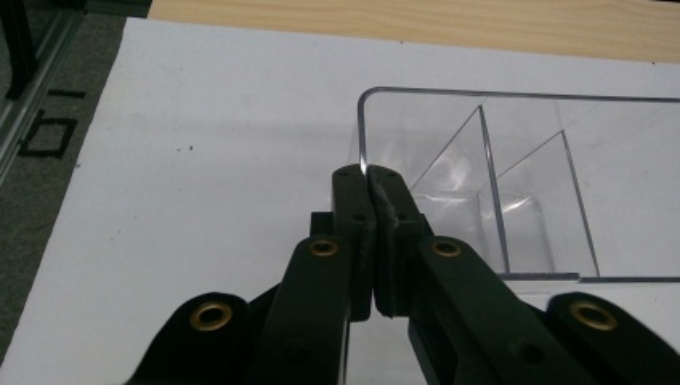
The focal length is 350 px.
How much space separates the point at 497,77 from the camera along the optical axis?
252 millimetres

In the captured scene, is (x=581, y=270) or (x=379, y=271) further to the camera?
(x=581, y=270)

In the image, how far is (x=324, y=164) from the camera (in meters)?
0.217

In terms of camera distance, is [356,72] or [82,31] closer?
[356,72]

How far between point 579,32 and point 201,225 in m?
0.342

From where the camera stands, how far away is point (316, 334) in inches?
2.13

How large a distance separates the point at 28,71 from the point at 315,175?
126.0 cm

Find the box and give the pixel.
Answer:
(514, 161)

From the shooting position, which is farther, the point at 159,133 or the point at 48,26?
the point at 48,26

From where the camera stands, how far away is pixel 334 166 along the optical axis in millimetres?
217

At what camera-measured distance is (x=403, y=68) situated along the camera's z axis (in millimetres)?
249

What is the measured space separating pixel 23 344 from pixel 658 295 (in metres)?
0.341

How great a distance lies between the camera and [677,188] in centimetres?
22.8

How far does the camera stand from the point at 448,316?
0.062m

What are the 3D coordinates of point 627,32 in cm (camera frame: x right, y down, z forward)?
(25.2, -14.0, 30.3)

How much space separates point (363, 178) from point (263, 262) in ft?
0.332

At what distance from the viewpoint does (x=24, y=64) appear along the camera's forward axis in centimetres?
101.9

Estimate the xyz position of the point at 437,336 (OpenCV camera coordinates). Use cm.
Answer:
(2.0, 3.0, 7.2)
